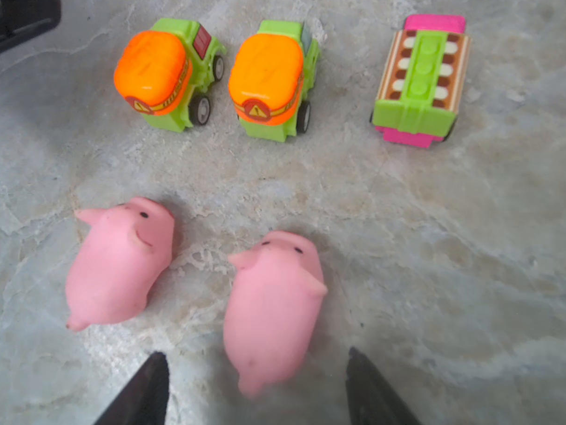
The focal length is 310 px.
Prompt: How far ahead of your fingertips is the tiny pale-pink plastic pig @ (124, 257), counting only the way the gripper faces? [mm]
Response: 27 mm

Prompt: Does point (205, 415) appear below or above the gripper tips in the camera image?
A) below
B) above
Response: A)

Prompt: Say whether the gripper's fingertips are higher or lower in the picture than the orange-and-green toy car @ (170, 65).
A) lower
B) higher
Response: A)

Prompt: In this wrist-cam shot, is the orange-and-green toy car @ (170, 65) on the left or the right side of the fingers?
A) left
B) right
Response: A)

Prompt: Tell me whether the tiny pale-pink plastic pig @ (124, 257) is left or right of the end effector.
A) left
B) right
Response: A)

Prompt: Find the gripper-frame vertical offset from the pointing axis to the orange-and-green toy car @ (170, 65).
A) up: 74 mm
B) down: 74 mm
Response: A)

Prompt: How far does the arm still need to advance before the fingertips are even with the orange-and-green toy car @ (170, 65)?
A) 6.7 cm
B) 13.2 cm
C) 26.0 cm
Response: A)

